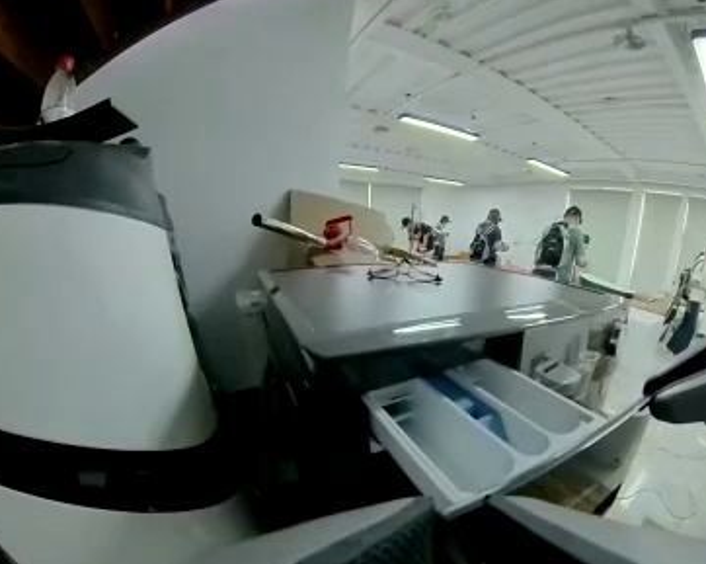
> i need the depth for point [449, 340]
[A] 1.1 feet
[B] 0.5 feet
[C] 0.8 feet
[C]
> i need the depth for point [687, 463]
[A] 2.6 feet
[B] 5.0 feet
[A]
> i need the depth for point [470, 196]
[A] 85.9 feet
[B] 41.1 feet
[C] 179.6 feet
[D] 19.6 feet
[D]
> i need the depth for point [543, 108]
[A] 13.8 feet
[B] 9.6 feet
[B]
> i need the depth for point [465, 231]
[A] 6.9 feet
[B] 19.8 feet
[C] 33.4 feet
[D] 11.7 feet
[B]
